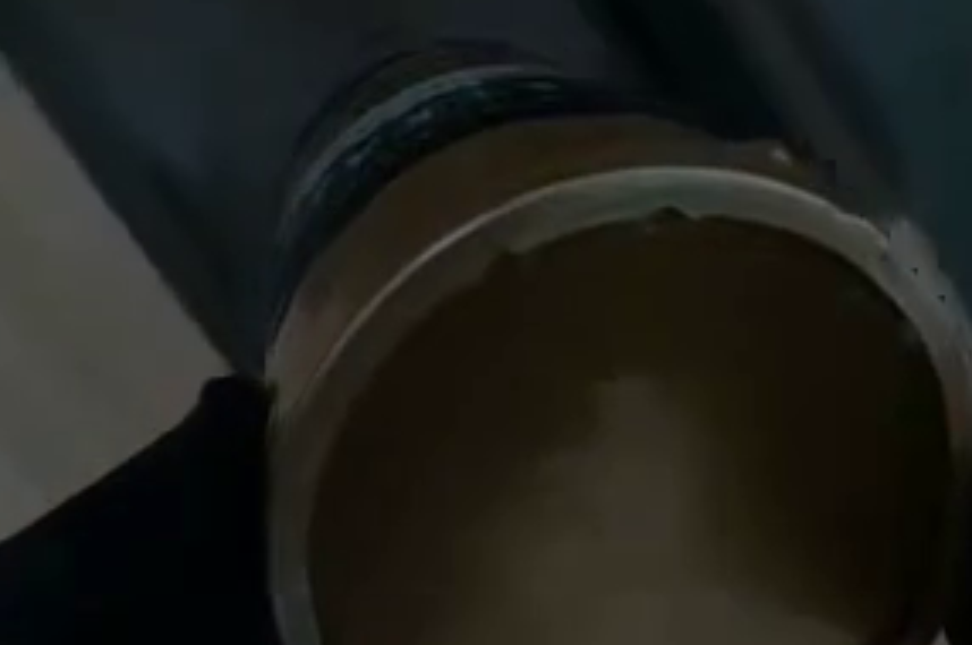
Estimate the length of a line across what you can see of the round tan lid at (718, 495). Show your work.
Real span ≈ 5.4 cm
Endpoints: (311, 563), (945, 458)
Span in pixels = sqrt((945 - 311)^2 + (563 - 458)^2) = 643 px
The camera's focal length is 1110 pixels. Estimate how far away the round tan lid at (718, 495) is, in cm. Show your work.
Distance from the camera = focal length * real span / span in pixels = 1110 * 5.4 / 643 = 9.3 cm
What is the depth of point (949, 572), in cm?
9.4
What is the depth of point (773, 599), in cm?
9.5
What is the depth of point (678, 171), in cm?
8.5
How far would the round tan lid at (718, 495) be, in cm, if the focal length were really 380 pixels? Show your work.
Distance from the camera = focal length * real span / span in pixels = 380 * 5.4 / 643 = 3.2 cm
